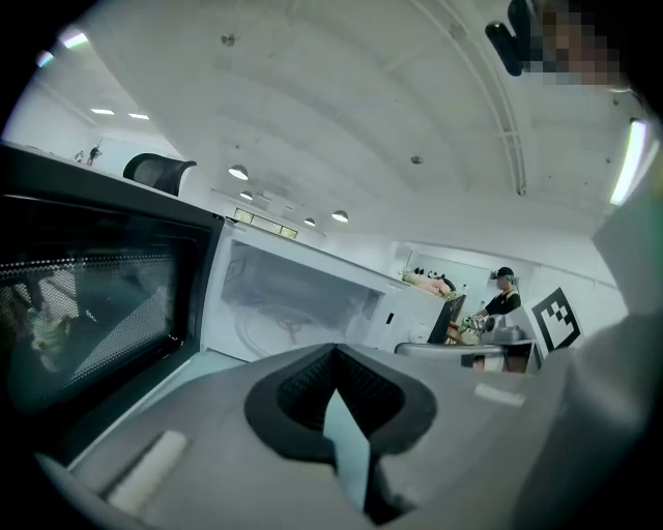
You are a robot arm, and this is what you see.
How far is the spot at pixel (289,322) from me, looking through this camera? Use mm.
388 mm.

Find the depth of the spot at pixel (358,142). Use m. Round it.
2.53 m.

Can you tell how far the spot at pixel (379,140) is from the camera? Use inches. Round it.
93 in.

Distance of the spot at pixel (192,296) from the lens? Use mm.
173 mm.

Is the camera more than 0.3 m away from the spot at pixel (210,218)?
No.

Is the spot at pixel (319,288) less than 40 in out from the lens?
Yes.

